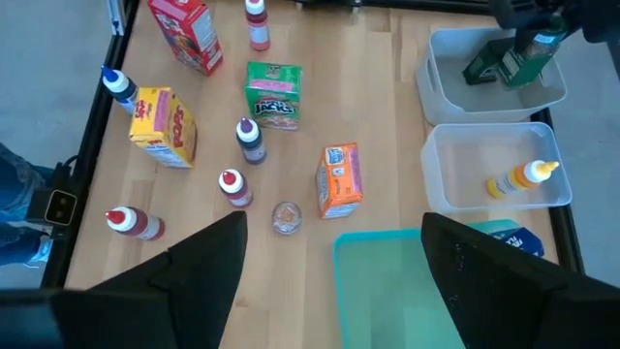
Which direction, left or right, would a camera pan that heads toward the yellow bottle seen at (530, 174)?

Right.

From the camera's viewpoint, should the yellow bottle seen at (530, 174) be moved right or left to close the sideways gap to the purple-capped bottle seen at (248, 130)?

Left.

